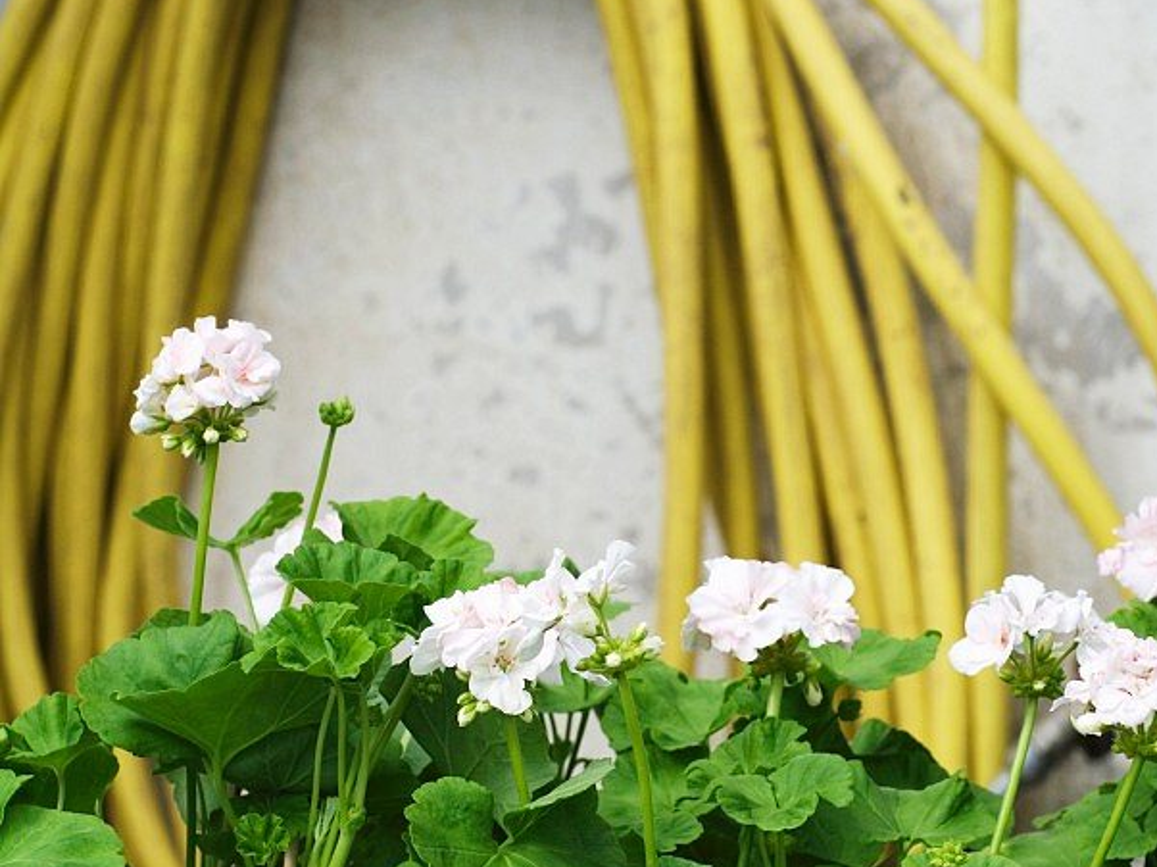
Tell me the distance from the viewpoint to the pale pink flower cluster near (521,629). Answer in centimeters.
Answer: Approx. 121.5 cm
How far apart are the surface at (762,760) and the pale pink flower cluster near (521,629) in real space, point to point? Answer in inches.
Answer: Approx. 5.7 in
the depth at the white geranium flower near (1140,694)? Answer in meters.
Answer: Approx. 1.215 m
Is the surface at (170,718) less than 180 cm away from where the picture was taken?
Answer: Yes
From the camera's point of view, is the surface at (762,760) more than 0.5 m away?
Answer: Yes
